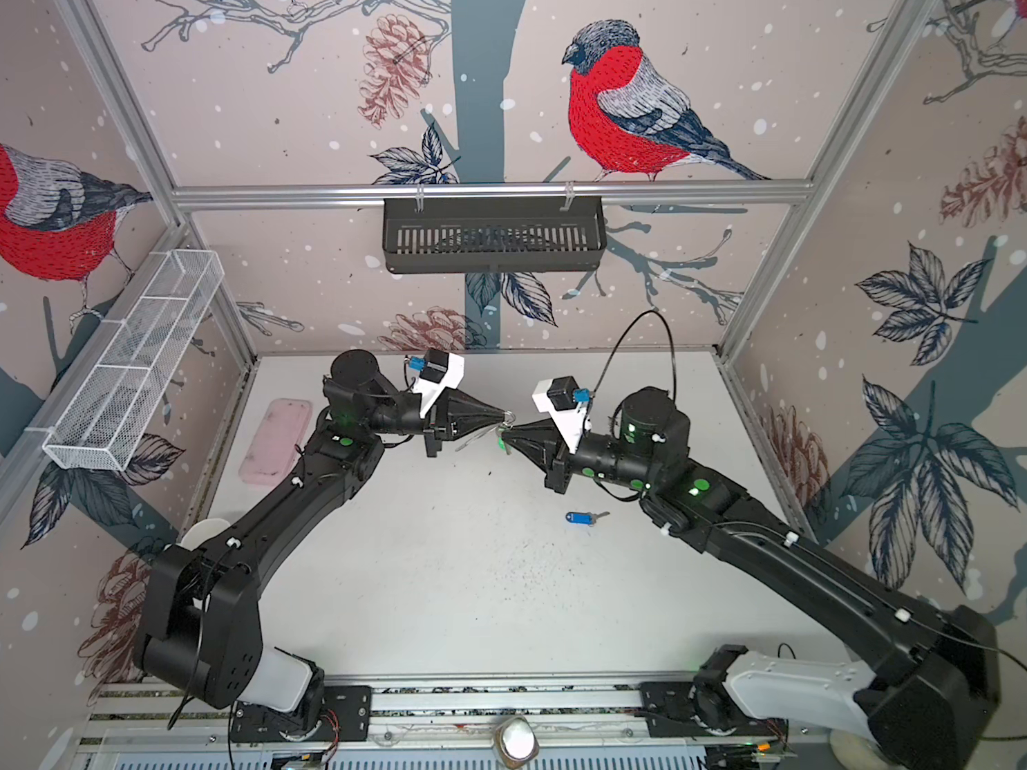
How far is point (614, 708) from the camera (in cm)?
76.1
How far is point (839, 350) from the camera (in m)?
0.913
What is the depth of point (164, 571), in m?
0.439
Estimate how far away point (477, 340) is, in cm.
127.6
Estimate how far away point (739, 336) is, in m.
1.216
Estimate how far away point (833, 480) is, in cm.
91.7
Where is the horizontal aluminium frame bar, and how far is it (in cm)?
(754, 189), 95.4 cm
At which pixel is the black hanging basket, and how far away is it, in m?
(497, 235), 1.088 m
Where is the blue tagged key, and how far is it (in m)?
(587, 519), 0.950 m
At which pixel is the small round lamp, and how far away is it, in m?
(516, 742), 0.629 m
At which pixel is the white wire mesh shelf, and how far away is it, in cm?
(138, 363), 80.4 cm
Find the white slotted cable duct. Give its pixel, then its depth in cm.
(626, 768), 70.3 cm
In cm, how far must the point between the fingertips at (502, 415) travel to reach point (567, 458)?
10.7
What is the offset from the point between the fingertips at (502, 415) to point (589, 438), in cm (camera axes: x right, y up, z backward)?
10.6, -2.7, 4.4
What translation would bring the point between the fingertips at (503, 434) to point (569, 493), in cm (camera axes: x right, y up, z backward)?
8.2, -7.4, 4.1
